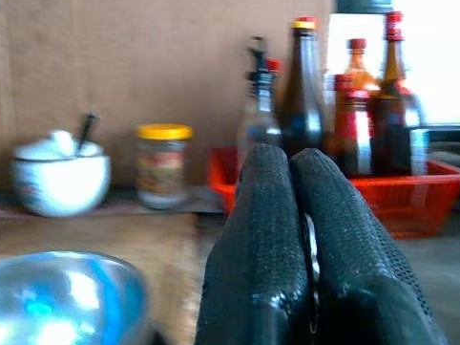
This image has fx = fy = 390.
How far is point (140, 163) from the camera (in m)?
0.56
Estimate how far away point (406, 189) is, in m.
0.45
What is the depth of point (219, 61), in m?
0.62
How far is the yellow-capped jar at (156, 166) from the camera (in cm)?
54.4
